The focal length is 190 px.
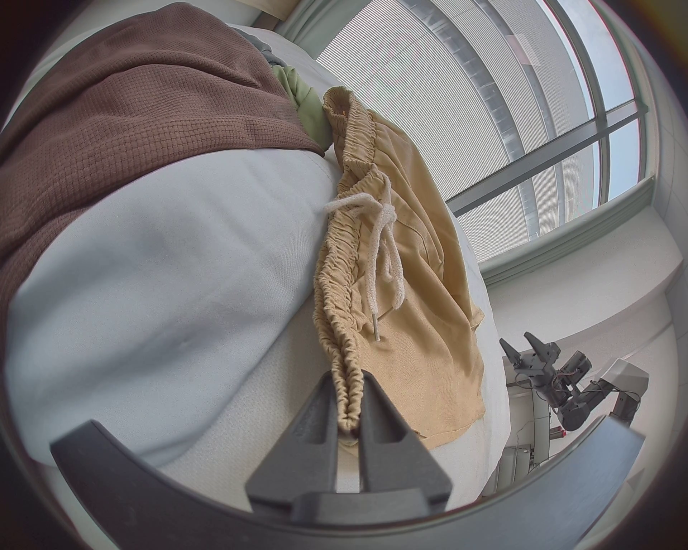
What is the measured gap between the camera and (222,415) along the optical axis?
2.51 inches

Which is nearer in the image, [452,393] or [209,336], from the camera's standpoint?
[209,336]

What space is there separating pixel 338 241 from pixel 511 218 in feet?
5.963

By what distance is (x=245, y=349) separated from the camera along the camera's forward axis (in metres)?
0.075

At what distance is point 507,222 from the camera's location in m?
1.221

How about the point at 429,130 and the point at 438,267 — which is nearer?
the point at 438,267

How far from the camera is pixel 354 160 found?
13.2 centimetres

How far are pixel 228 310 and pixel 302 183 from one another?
0.089 m

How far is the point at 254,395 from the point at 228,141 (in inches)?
5.08

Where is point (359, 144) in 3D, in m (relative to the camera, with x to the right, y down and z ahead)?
(0.013, -0.113, 0.139)

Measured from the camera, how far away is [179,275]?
51 millimetres

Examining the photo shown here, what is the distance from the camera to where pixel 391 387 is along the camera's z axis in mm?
134

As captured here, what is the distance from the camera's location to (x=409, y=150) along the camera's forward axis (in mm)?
173

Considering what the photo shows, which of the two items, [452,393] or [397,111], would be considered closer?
[452,393]

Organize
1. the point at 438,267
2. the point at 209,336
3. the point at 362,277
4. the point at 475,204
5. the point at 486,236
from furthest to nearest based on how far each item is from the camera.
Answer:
the point at 486,236 > the point at 475,204 > the point at 438,267 > the point at 362,277 > the point at 209,336

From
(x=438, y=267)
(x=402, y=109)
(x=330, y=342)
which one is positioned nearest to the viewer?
(x=330, y=342)

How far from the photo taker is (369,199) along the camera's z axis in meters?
0.123

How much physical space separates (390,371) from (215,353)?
0.131m

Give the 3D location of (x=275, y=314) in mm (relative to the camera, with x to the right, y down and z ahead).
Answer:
(-35, 20, 92)

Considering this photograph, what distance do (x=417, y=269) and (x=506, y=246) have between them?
1.934m

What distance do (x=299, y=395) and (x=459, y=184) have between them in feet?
5.187

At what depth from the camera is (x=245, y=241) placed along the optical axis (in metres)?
0.074

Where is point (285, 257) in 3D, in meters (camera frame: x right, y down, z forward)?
(-0.031, -0.010, 0.096)
